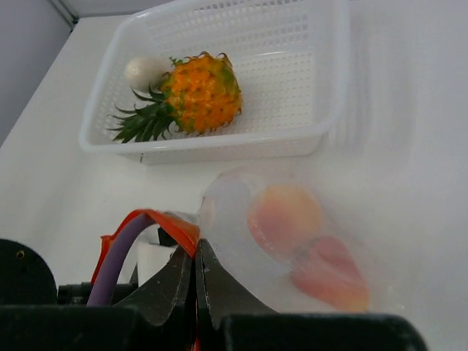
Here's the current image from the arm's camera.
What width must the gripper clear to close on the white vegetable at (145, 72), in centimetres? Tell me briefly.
The span of the white vegetable at (145, 72) from edge to edge is 5.3cm.
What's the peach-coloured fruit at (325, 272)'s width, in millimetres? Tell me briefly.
The true width of the peach-coloured fruit at (325, 272) is 77mm.
